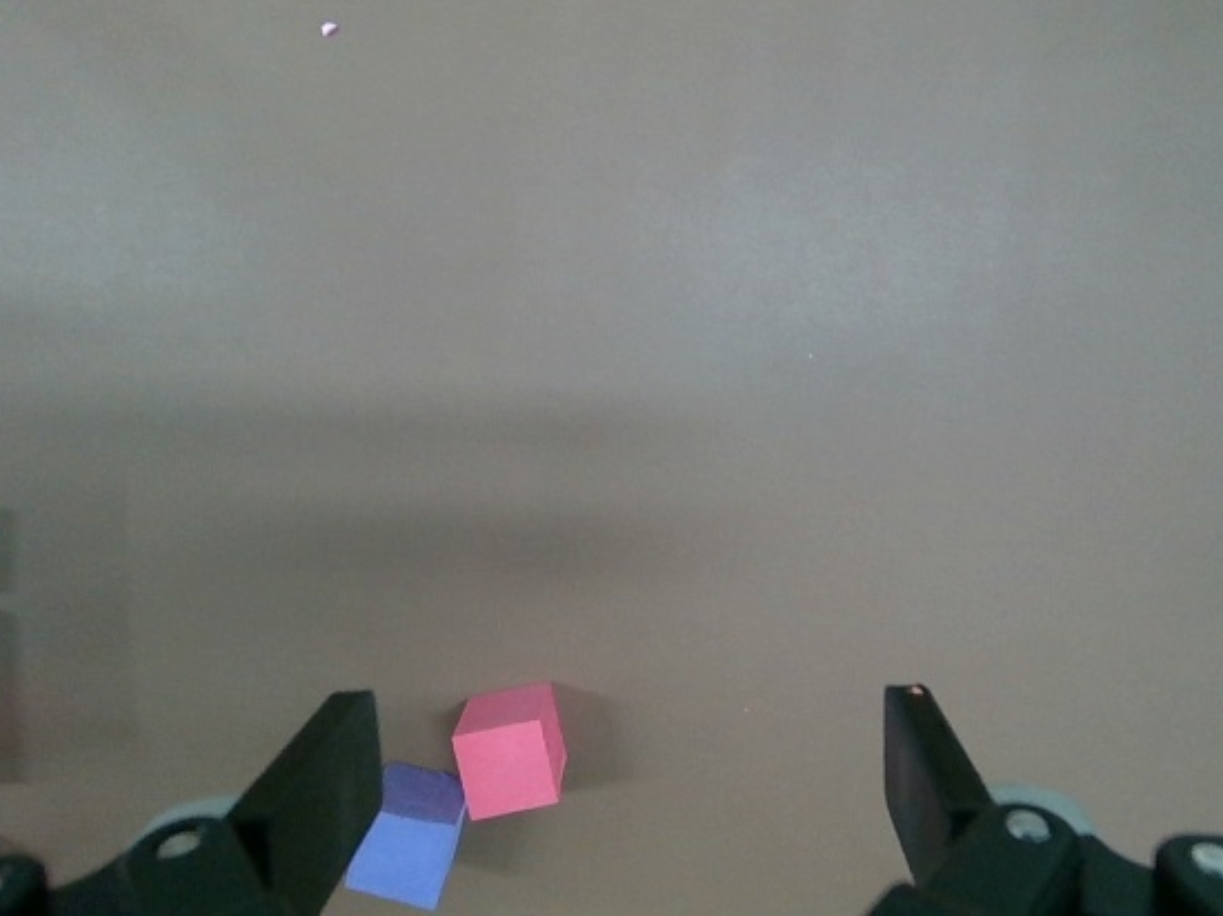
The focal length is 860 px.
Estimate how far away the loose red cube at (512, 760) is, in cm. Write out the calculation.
True size: about 7.9 cm
Edge pixels: (498, 692), (522, 810)
Size in pixels = sqrt((522 - 498)^2 + (810 - 692)^2) = 120 px
Depth = focal length * true size / size in pixels = 860 * 7.9 / 120 = 56.6 cm
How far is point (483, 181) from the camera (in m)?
0.585
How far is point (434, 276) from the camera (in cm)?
59.0
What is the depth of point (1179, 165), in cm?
58.6
